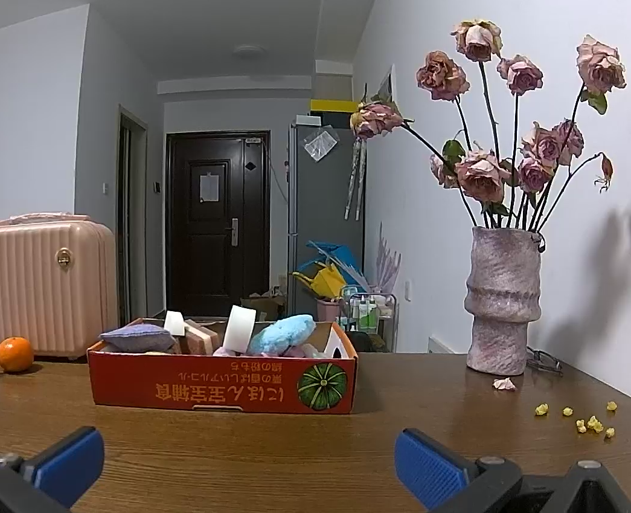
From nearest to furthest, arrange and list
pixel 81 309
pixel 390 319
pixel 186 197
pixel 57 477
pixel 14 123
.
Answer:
pixel 57 477
pixel 81 309
pixel 390 319
pixel 14 123
pixel 186 197

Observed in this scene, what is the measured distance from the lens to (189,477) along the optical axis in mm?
351

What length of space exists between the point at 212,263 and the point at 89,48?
2865 millimetres

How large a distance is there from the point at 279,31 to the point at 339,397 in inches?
148.16

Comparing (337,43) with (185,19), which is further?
(337,43)

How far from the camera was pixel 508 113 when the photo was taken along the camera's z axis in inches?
43.10

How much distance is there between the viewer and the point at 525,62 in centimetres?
53.5

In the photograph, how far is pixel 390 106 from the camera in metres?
0.61

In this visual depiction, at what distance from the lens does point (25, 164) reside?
2656 mm

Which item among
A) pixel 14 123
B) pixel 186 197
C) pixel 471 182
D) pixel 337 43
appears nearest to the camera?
pixel 471 182

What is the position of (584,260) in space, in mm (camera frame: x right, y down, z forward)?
(533, -13, 774)

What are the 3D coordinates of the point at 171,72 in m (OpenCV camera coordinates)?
(-1.466, -2.037, 4.417)

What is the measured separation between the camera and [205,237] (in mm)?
5020

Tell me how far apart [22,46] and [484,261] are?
3.49m

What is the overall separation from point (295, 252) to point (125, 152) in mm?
2020

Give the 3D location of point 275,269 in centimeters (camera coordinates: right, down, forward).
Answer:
(-45.2, 15.1, 511.3)

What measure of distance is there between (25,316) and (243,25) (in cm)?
346.9

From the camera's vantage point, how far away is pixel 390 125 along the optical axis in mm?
626

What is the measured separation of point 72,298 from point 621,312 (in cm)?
93.6

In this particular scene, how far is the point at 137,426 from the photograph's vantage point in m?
0.45

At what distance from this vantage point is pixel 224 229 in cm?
503.6

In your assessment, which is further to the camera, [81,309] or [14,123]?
[14,123]
